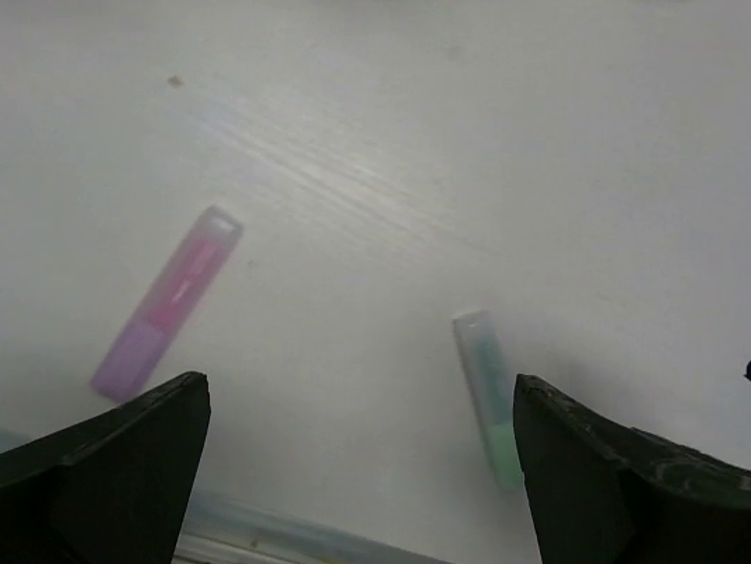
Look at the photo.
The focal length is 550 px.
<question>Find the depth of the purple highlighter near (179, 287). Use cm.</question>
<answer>I'd estimate 29.4 cm.</answer>
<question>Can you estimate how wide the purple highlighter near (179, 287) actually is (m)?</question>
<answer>It's about 0.025 m across.</answer>
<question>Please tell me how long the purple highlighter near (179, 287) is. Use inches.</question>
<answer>I'd guess 4.6 in.</answer>
